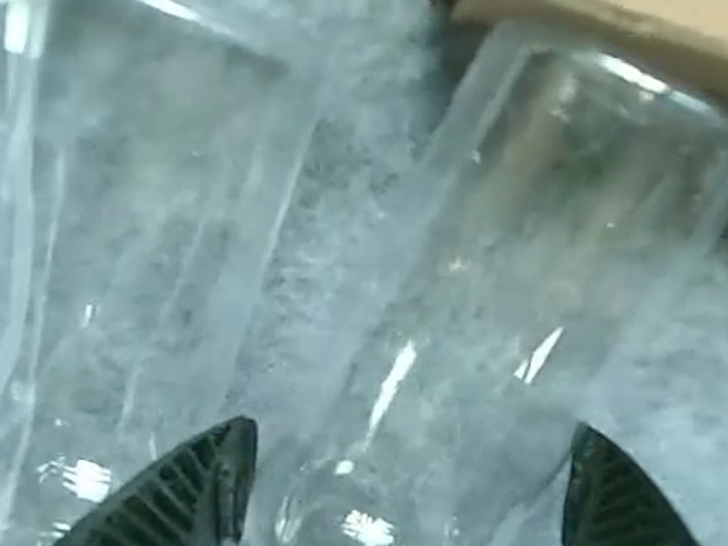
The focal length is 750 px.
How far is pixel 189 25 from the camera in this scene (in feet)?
0.406

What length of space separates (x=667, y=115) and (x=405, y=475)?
3.02 inches

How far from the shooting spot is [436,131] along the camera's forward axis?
0.413ft

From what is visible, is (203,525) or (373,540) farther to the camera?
(373,540)

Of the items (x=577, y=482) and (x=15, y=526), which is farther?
(x=15, y=526)

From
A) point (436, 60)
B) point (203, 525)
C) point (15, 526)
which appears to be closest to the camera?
point (203, 525)

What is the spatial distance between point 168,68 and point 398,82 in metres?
0.039

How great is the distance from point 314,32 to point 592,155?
0.050 m

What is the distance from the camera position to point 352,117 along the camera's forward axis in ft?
0.413

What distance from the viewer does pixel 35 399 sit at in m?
0.139

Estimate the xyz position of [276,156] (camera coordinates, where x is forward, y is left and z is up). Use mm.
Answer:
(128, 15, 20)

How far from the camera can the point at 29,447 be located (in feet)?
0.465

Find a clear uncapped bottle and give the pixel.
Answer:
(523, 284)

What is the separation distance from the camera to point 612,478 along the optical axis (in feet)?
0.360

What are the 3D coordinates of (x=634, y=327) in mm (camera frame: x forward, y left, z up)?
(132, -47, -10)

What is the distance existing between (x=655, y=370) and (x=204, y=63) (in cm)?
9.4

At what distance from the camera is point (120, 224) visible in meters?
0.131

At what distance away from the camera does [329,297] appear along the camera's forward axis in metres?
0.133
